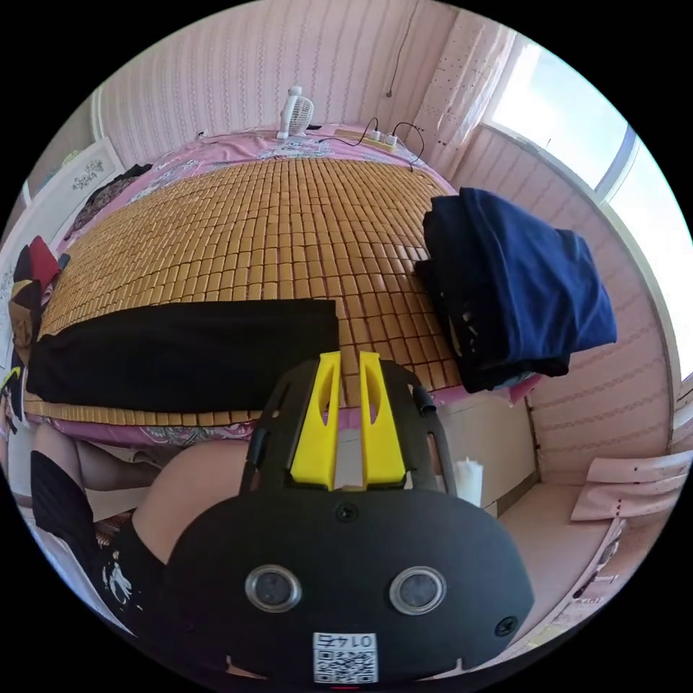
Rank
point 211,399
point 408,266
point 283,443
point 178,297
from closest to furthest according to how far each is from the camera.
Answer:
1. point 283,443
2. point 211,399
3. point 178,297
4. point 408,266

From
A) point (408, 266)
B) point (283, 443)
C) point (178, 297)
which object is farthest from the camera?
point (408, 266)

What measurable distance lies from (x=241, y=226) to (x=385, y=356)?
0.351 meters

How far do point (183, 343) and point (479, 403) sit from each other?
100.8 cm

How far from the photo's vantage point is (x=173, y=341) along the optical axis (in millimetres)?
210

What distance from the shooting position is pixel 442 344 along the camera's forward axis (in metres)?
0.263

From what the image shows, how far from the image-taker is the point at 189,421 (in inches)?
7.35

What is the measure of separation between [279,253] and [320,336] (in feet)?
0.546

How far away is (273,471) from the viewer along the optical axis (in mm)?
57

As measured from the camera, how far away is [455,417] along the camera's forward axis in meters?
0.734

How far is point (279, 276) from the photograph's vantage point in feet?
0.892

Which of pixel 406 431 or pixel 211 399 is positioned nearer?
pixel 406 431

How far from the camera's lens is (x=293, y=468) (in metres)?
0.059

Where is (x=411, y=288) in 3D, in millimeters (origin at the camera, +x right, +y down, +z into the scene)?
(99, -99, 293)

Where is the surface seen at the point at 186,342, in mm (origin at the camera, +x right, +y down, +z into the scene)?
(-207, -14, 213)

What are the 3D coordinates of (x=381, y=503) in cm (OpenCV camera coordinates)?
(0.9, 4.0, 4.5)

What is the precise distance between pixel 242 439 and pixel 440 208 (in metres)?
0.371

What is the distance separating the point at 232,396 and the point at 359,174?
646 millimetres

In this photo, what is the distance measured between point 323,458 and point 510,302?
0.587 ft

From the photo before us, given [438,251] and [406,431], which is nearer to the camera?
[406,431]

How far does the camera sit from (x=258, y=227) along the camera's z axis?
30.8cm

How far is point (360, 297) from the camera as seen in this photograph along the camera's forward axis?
0.275 metres
